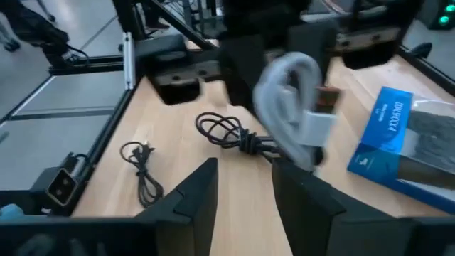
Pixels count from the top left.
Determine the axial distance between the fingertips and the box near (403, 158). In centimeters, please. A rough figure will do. The axial distance from the jaws to the box near (403, 158) is 18cm.
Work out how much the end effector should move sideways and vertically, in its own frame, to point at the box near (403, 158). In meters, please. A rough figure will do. In the gripper's frame, pointing the fingers straight at the box near (403, 158) calls for a shift of 0.22m right and 0.09m down.
